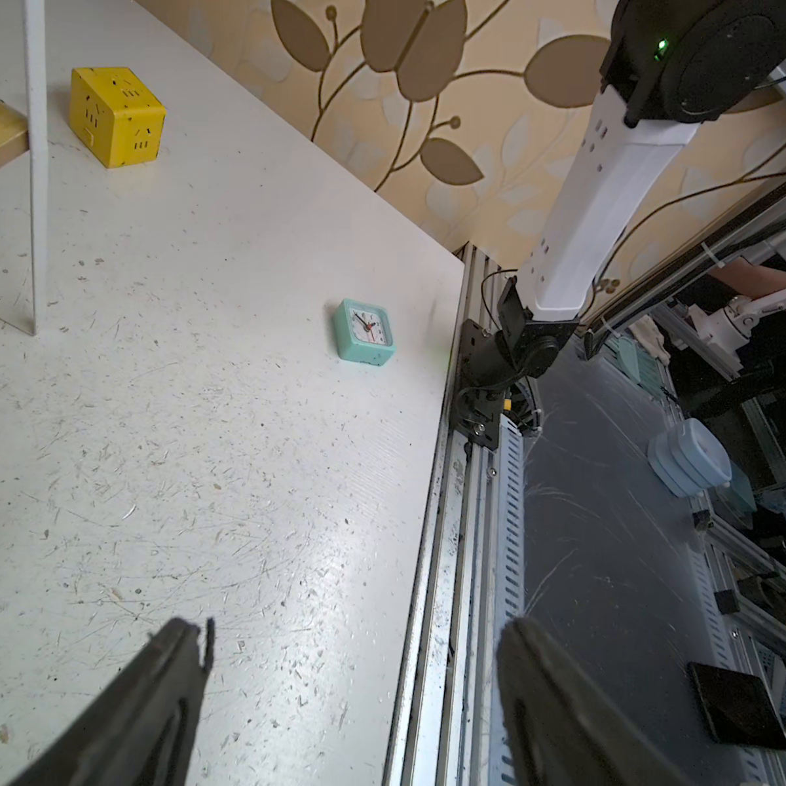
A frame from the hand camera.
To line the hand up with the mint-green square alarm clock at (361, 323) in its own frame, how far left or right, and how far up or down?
right 0.011 m, down 0.066 m
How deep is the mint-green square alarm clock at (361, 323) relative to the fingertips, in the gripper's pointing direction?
approx. 0.400 m
